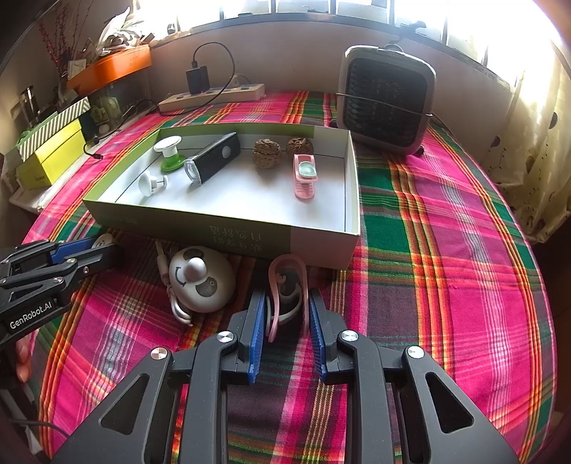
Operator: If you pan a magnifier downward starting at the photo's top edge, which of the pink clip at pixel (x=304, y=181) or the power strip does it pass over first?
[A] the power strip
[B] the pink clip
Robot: [A] the power strip
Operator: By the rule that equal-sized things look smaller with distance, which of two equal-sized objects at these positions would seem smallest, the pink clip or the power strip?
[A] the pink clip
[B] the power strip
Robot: [B] the power strip
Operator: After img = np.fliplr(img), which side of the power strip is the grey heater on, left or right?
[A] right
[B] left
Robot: [B] left
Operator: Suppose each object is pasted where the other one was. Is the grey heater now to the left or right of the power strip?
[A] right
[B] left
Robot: [B] left
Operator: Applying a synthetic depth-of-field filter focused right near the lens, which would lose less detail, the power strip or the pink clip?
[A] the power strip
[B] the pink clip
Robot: [B] the pink clip
